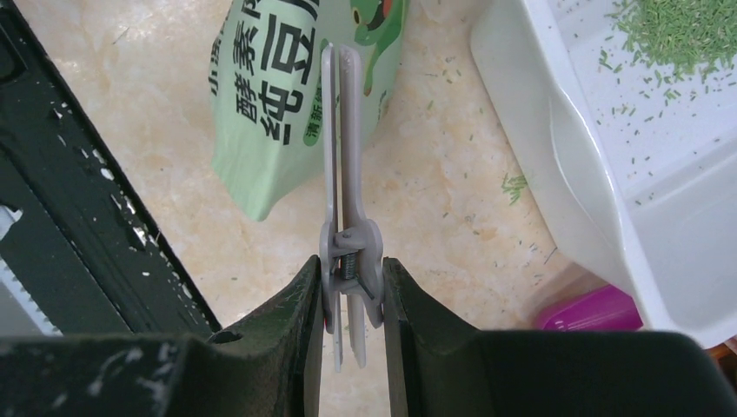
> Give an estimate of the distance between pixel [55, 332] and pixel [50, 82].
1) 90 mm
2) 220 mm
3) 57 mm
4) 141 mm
2)
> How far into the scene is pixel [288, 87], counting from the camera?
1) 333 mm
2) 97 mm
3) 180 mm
3)
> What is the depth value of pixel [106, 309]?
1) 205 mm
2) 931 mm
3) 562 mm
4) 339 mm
4)
